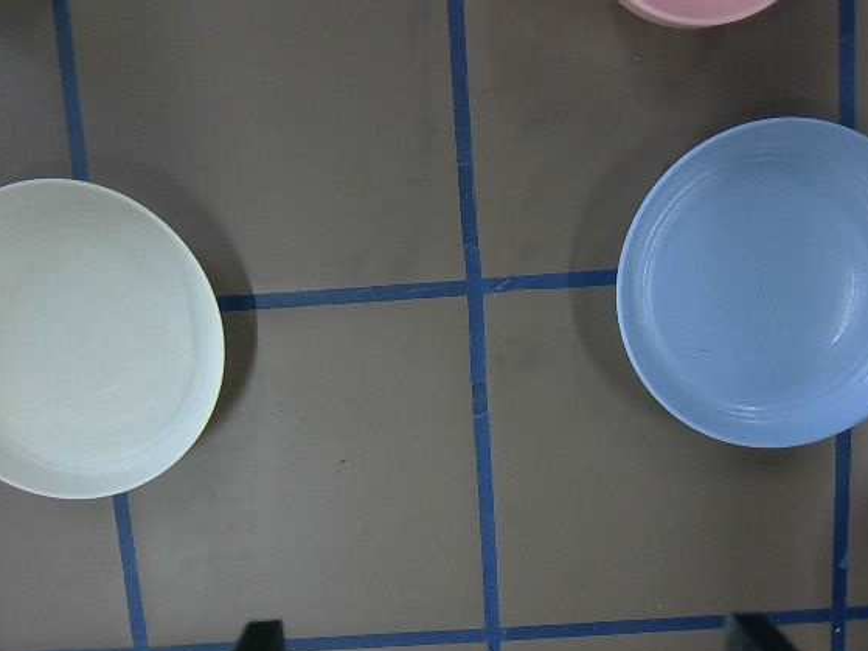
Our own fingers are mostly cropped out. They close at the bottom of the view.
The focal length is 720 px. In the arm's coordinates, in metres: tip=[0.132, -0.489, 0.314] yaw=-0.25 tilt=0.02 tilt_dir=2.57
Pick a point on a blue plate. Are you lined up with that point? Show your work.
Blue plate: at (778, 280)
Going straight down, the gripper lands at: (478, 418)
Error right in the picture ≈ 0.195 m
Error up in the picture ≈ 0.087 m
Picture right, in the arm's axes = (cos(yaw), sin(yaw)) = (cos(-0.25), sin(-0.25)) = (0.969, -0.247)
Picture up, in the arm's axes = (-sin(yaw), cos(yaw)) = (0.247, 0.969)
Move = error right × picture right + error up × picture up = 0.195 × (0.969, -0.247) + 0.087 × (0.247, 0.969) = (0.210, 0.036) m
Goal = tip + move = (0.132, -0.489) + (0.210, 0.036) = (0.342, -0.453) m
Length of the move = √(0.210² + 0.036²) = 0.213 m
Lined up (within 0.02 m)? 0.213 ≥ 0.02, so no
